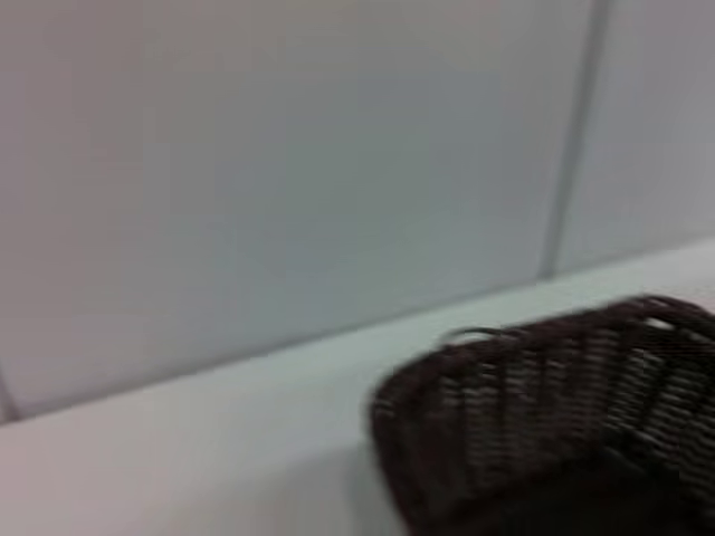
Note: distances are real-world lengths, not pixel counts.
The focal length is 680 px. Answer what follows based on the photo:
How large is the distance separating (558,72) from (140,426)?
433mm

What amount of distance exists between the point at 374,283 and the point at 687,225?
337mm

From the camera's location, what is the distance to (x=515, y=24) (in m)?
0.51

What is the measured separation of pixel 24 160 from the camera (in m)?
0.44

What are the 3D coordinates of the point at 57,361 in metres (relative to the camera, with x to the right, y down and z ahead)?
(-0.232, 0.072, 0.544)

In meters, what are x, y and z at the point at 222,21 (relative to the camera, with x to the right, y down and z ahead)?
(-0.081, -0.158, 0.435)

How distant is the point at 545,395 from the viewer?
0.48m

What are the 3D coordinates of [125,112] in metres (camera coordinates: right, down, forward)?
(-0.146, -0.104, 0.447)

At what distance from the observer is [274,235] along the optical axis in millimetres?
541

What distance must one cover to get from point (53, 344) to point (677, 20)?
0.56 m

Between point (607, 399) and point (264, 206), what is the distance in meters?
0.29

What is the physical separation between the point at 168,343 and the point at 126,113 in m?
0.20

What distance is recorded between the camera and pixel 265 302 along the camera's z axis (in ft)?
1.90

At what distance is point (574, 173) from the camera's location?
0.61 meters

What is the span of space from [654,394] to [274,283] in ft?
0.99

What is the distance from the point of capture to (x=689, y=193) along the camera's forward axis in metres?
0.67

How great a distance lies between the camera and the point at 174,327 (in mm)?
563

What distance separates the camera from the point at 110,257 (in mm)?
505
